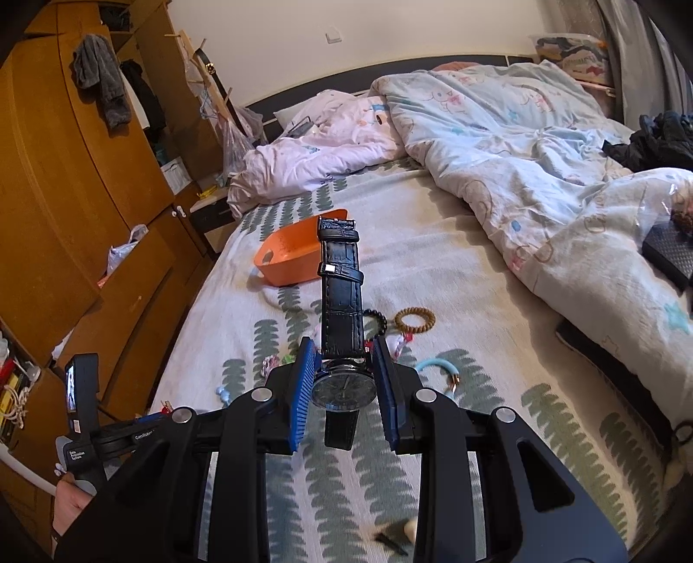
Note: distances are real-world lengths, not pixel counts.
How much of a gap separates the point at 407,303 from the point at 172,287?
3.988 ft

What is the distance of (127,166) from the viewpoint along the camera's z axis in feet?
3.305

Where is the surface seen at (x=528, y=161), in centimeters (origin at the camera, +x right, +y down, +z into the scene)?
(39.8, -24.9, 43.4)

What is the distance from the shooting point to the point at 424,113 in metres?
0.835

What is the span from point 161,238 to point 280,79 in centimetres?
117.8

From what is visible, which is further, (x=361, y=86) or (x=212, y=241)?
(x=212, y=241)

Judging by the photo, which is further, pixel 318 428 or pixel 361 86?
pixel 361 86

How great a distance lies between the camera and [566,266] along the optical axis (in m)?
0.255

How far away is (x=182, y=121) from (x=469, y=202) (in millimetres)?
1822

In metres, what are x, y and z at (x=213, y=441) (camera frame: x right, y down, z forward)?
(-0.038, 0.048, 0.061)

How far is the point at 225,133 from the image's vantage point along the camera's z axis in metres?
1.172

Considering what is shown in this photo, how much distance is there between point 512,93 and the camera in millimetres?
791

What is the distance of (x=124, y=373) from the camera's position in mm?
741

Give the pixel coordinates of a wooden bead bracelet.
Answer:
(414, 320)

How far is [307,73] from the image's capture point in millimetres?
1287

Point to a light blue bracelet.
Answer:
(436,367)

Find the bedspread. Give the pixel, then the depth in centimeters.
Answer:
(454, 281), 39.1 centimeters

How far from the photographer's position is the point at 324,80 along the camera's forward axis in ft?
4.225

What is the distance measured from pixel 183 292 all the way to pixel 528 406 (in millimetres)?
1475

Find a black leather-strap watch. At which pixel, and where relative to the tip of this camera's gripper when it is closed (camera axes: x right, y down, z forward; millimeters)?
[341, 304], offset (-1, -24, 1)

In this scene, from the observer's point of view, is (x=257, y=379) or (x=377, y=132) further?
(x=377, y=132)
